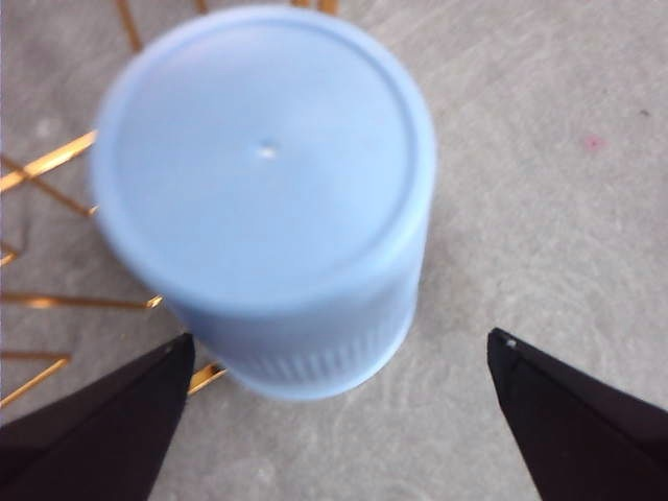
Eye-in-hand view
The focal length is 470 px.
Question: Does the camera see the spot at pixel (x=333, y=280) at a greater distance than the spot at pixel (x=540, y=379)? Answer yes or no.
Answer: No.

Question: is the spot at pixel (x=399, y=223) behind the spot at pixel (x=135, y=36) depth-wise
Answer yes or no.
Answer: No.

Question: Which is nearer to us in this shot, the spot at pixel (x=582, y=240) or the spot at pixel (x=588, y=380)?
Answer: The spot at pixel (x=588, y=380).

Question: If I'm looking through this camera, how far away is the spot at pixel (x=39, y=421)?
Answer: Around 85 millimetres.

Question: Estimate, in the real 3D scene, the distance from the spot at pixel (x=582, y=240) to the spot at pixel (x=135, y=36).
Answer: Around 249 millimetres.

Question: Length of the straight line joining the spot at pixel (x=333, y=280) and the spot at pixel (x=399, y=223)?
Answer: Around 16 millimetres.

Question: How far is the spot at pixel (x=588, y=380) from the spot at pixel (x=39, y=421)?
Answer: Around 107 millimetres.

